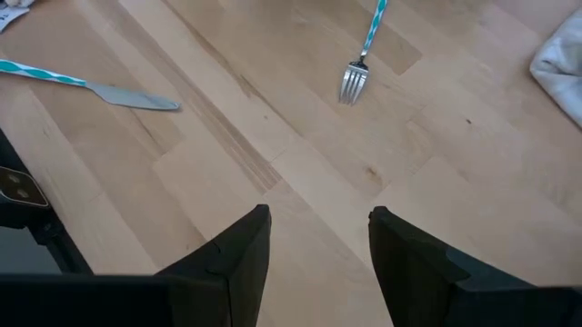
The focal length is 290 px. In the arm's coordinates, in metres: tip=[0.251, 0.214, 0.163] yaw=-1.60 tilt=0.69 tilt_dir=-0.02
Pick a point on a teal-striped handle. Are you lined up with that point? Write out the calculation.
Teal-striped handle: at (11, 67)
Going straight down, the gripper lands at: (305, 245)
Gap right in the image ≈ -0.323 m
Gap up in the image ≈ 0.187 m
Image right, in the arm's axes = (cos(yaw), sin(yaw)) = (cos(-1.60), sin(-1.60)) = (-0.029, -1.000)
Image up, in the arm's axes = (-sin(yaw), cos(yaw)) = (1.000, -0.029)
Move = gap right × image right + gap up × image up = -0.323 × (-0.029, -1.000) + 0.187 × (1.000, -0.029) = (0.196, 0.318) m
New position = tip + move = (0.251, 0.214) + (0.196, 0.318) = (0.447, 0.532) m
Distance to move = √(0.196² + 0.318²) = 0.374 m
Lined up (within 0.02 m)? 0.374 ≥ 0.02, so no
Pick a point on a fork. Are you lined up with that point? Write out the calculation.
Fork: at (356, 72)
Going straight down, the gripper lands at: (305, 245)
Gap right in the image ≈ 0.060 m
Gap up in the image ≈ 0.187 m
Image right, in the arm's axes = (cos(yaw), sin(yaw)) = (cos(-1.60), sin(-1.60)) = (-0.029, -1.000)
Image up, in the arm's axes = (-sin(yaw), cos(yaw)) = (1.000, -0.029)
Move = gap right × image right + gap up × image up = 0.060 × (-0.029, -1.000) + 0.187 × (1.000, -0.029) = (0.185, -0.065) m
New position = tip + move = (0.251, 0.214) + (0.185, -0.065) = (0.436, 0.149) m
Distance to move = √(0.185² + (-0.065)²) = 0.196 m
Lined up (within 0.02 m)? 0.196 ≥ 0.02, so no
